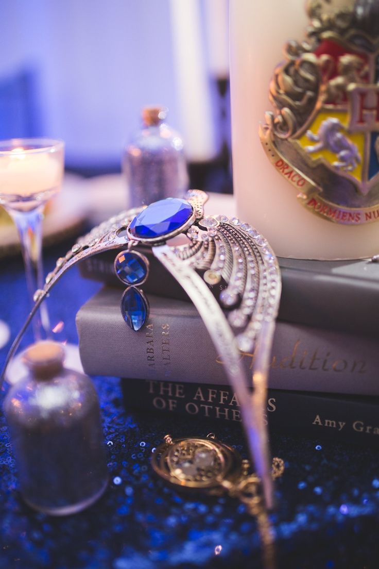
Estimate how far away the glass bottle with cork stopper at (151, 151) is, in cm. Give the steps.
Endpoints: (145, 107), (161, 199)
True span ≈ 11.3 cm
Apparent span = √((161 - 145)² + (199 - 107)²) = 93 px
Focal length ≈ 520 px
Depth = focal length × true span / apparent span = 520 × 11.3 / 93 = 63.2 cm
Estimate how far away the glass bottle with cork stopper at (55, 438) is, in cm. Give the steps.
Endpoints: (37, 342), (74, 512)
True span ≈ 10.3 cm
Apparent span = √((74 - 37)² + (512 - 342)²) = 174 px
Depth = focal length × true span / apparent span = 520 × 10.3 / 174 = 30.8 cm
